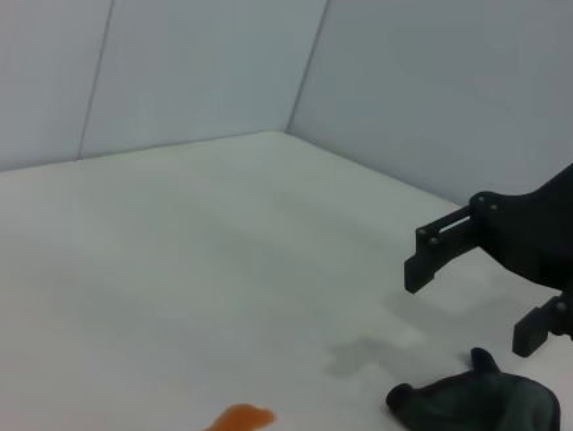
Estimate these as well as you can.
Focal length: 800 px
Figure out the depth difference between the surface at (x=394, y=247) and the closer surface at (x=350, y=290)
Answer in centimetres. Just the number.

12.8

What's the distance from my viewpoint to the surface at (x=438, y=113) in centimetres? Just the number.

95.1

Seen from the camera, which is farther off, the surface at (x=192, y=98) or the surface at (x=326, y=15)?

surface at (x=326, y=15)

